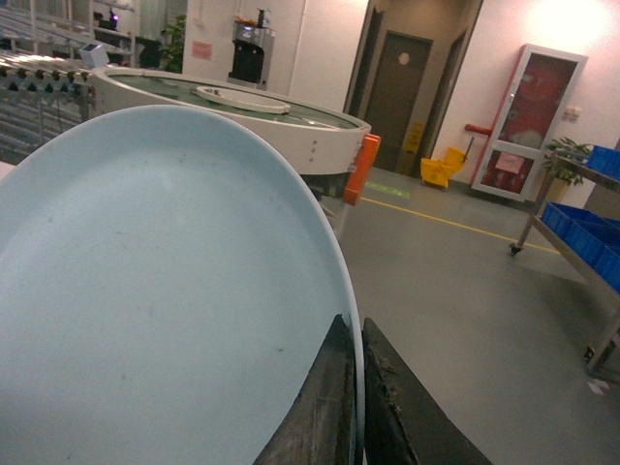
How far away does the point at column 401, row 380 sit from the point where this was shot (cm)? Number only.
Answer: 7.5
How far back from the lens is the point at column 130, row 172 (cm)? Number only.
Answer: 14.8
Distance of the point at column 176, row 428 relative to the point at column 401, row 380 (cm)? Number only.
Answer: 7.6
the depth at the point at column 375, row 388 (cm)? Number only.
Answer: 7.5
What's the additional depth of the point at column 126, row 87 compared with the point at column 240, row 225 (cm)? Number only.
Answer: 146.4
